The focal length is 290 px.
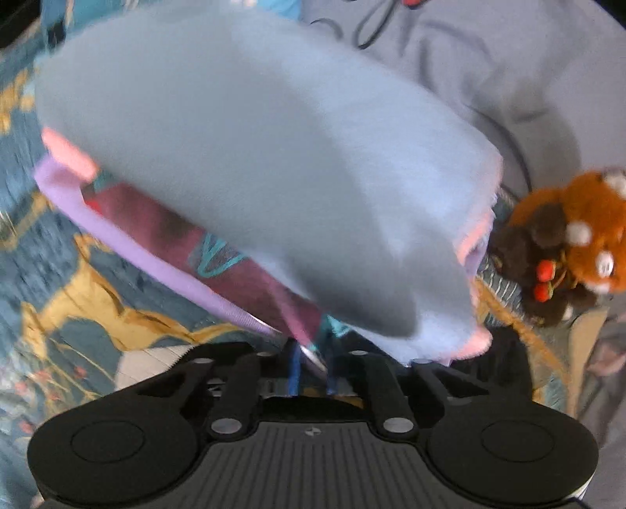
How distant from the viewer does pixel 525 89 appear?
256 mm

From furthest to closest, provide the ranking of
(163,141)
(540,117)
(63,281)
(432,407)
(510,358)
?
(540,117) > (510,358) > (63,281) > (163,141) > (432,407)

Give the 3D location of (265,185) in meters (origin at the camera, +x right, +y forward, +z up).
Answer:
(-0.020, 0.116, 0.036)

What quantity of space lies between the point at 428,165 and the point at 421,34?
298mm

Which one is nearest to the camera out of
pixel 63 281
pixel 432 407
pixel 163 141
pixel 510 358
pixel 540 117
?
pixel 432 407

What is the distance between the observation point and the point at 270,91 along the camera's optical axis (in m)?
0.129

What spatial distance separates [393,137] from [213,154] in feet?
0.321

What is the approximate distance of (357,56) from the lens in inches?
6.48

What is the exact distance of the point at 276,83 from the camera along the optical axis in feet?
0.435

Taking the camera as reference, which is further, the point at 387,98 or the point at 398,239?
the point at 387,98

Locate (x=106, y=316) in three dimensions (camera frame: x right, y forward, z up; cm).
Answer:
(-13.1, 14.8, -2.7)

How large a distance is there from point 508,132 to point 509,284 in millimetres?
214

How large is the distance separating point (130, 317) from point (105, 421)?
0.122 meters

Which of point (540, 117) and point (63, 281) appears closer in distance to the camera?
point (63, 281)

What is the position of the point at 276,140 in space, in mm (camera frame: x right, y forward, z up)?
(-17, 121, 59)

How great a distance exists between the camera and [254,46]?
138 millimetres

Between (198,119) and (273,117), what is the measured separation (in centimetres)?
3.6

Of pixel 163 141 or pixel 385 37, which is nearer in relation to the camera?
pixel 163 141

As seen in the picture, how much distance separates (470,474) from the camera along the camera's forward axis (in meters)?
0.040

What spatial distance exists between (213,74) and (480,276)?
1.011 feet

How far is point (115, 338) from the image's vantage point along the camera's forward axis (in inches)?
5.76

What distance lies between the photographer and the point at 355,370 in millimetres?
92

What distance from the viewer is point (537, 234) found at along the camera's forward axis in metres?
0.262
